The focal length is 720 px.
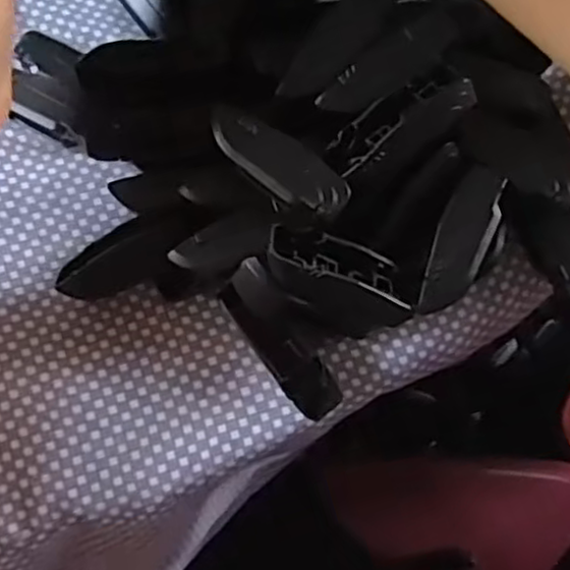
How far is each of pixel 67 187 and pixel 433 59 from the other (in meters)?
0.147

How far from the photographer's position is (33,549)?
0.271 metres

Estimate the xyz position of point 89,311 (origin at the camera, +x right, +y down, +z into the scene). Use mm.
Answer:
(-73, 9, 274)

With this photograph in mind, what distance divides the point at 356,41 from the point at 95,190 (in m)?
0.117

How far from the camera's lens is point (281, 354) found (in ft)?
0.850

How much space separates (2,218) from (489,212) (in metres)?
0.181

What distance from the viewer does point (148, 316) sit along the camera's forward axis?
0.901ft

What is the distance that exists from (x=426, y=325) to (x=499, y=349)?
2.475 ft

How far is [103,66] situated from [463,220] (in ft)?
0.465

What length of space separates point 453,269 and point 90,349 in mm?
135

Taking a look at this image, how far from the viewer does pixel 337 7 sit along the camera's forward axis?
0.779ft

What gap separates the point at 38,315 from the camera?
27.3 centimetres

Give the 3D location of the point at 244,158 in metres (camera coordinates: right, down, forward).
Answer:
(-0.013, -0.042, 0.231)

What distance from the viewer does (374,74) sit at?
0.236 meters

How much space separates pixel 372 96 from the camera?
236 mm

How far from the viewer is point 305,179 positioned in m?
0.229

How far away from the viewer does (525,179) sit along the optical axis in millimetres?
251

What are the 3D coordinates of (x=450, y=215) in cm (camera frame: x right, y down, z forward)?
(5.7, -2.4, 24.6)
